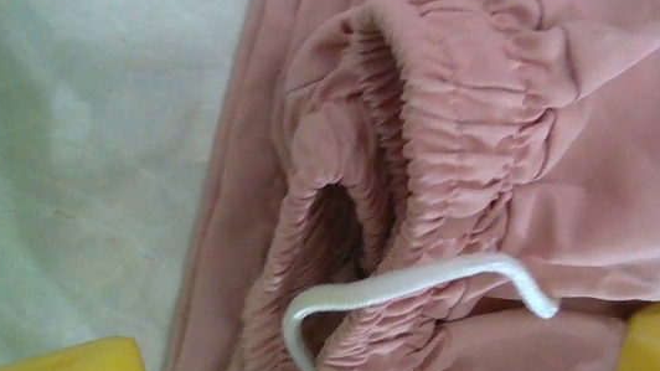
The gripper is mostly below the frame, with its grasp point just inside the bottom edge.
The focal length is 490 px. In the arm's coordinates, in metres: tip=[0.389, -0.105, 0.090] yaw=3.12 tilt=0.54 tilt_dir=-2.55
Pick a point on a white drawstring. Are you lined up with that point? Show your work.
White drawstring: pixel (387, 287)
Going straight down, the gripper lands at: (338, 321)
Error right in the picture ≈ 0.009 m
Error up in the picture ≈ 0.009 m
Picture right, in the arm's axes = (cos(yaw), sin(yaw)) = (cos(3.12), sin(3.12)) = (-1.000, 0.022)
Picture up, in the arm's axes = (-sin(yaw), cos(yaw)) = (-0.022, -1.000)
Move = error right × picture right + error up × picture up = 0.009 × (-1.000, 0.022) + 0.009 × (-0.022, -1.000) = (-0.009, -0.009) m
New position = tip + move = (0.389, -0.105) + (-0.009, -0.009) = (0.380, -0.114) m
Distance to move = √((-0.009)² + (-0.009)²) = 0.013 m
Lined up (within 0.02 m)? 0.013 < 0.02, so yes
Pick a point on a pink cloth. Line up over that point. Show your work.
Pink cloth: pixel (563, 109)
Going straight down, the gripper lands at: (338, 321)
Error right in the picture ≈ 0.068 m
Error up in the picture ≈ 0.047 m
Picture right, in the arm's axes = (cos(yaw), sin(yaw)) = (cos(3.12), sin(3.12)) = (-1.000, 0.022)
Picture up, in the arm's axes = (-sin(yaw), cos(yaw)) = (-0.022, -1.000)
Move = error right × picture right + error up × picture up = 0.068 × (-1.000, 0.022) + 0.047 × (-0.022, -1.000) = (-0.069, -0.046) m
New position = tip + move = (0.389, -0.105) + (-0.069, -0.046) = (0.320, -0.151) m
Distance to move = √((-0.069)² + (-0.046)²) = 0.083 m
Lined up before the move (within 0.02 m)? 0.083 ≥ 0.02, so no
